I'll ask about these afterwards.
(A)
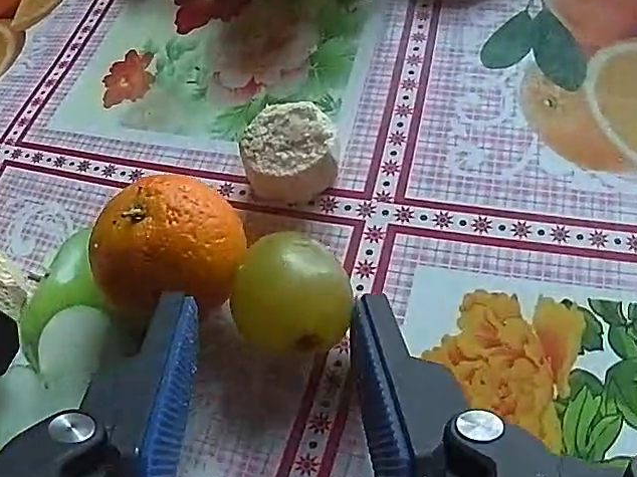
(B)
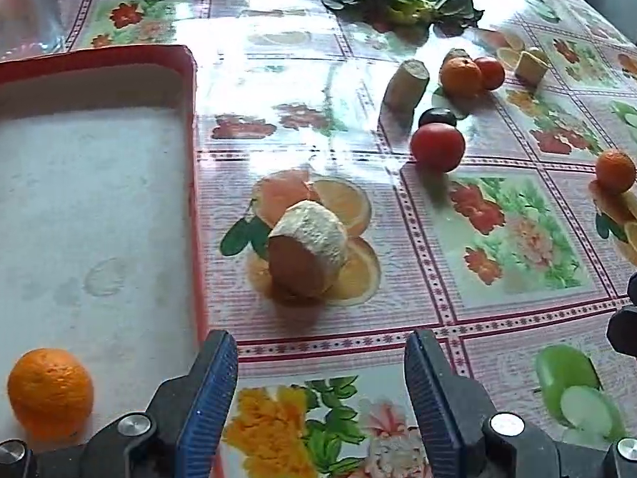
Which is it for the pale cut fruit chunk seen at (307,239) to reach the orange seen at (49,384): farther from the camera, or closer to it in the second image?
closer

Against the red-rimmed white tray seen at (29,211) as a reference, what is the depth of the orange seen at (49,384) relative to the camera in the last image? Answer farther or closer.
closer

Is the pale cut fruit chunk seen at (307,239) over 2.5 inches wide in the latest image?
no

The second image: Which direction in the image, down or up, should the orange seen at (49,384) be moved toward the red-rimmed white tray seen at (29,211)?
up

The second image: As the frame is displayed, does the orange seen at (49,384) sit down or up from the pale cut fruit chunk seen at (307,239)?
down

